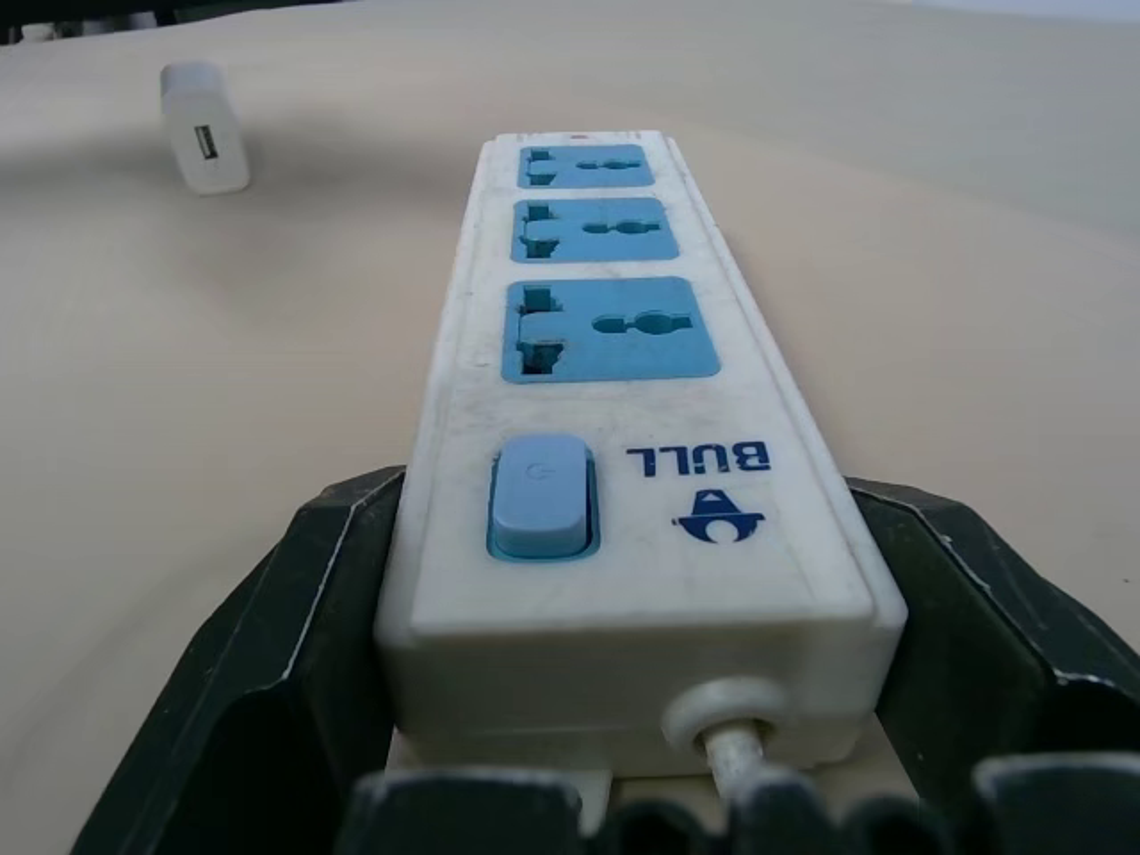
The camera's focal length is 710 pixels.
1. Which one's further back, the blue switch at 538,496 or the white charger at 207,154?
It's the white charger.
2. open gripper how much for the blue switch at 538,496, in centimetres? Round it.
Around 1 centimetre, I'd say.
